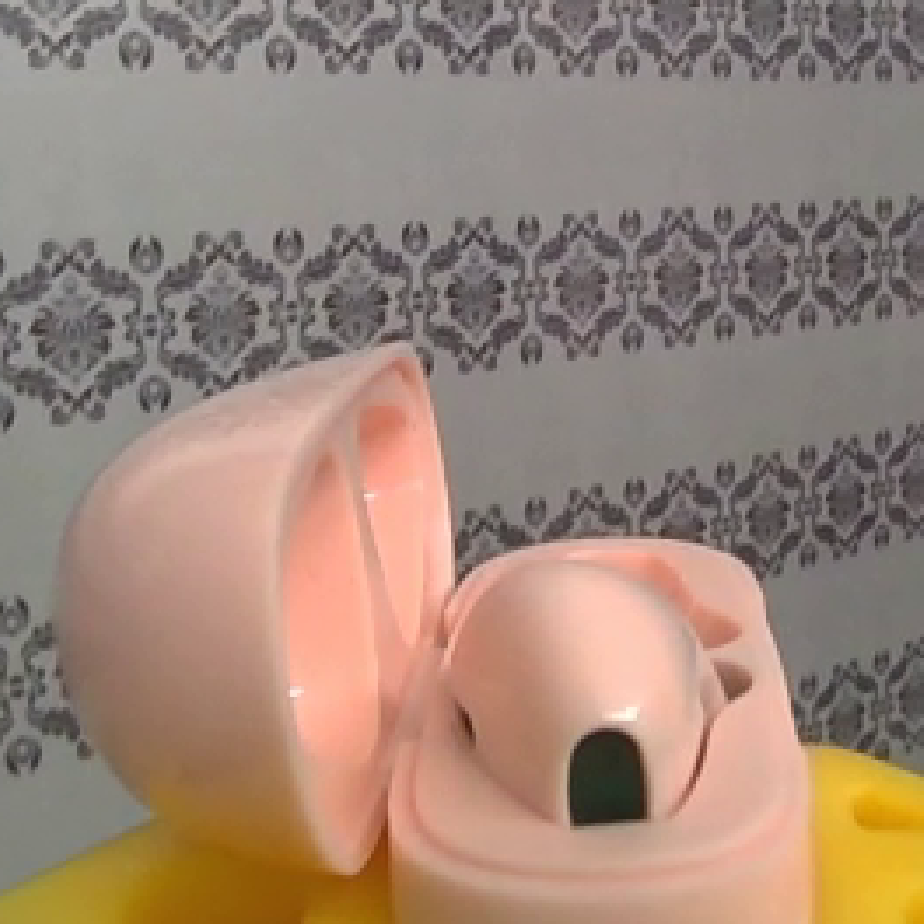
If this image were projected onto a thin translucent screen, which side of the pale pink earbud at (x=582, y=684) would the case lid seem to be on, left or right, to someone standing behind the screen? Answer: Right.
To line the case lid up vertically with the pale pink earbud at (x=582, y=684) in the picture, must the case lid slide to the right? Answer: Yes.
